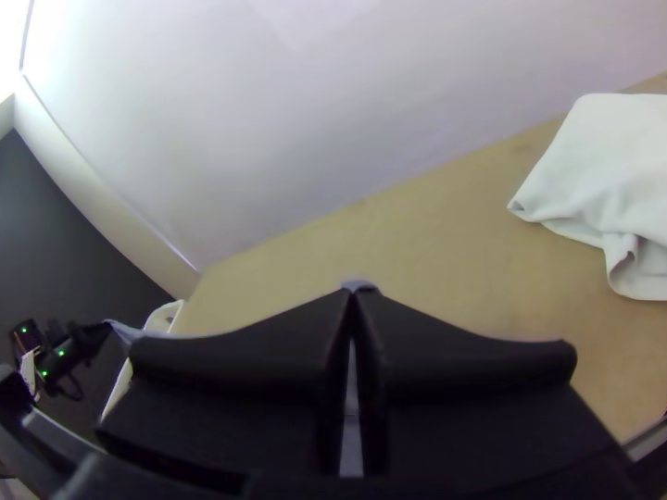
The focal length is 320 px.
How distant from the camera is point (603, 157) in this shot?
0.22 m

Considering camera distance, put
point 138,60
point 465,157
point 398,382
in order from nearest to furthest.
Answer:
point 398,382 < point 465,157 < point 138,60

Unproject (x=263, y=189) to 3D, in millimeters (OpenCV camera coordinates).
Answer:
(-183, -154, 803)

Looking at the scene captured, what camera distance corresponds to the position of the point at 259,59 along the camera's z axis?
53.1cm

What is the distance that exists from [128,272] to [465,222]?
5.867ft

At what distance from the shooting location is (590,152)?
0.24m

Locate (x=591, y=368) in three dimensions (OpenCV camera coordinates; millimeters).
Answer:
(191, 99, 170)

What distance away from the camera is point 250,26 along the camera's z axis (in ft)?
1.57

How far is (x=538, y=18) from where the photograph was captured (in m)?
0.33

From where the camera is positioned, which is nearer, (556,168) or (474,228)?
(556,168)

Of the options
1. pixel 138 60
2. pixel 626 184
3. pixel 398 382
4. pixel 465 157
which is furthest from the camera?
pixel 138 60

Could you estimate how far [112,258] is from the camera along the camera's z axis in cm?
148.5

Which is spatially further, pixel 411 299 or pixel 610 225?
pixel 411 299

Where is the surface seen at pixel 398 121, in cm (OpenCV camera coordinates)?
(12.2, -24.1, 55.7)

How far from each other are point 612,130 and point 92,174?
1582 mm

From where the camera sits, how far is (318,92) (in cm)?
55.6

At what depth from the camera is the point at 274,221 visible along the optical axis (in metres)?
0.89

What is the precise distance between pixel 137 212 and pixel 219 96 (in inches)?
30.19

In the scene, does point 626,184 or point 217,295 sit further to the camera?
point 217,295

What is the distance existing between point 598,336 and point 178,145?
94.1cm

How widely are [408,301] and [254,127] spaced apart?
524 mm

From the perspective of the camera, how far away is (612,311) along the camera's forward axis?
0.591 feet

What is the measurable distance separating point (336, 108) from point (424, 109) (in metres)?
0.17
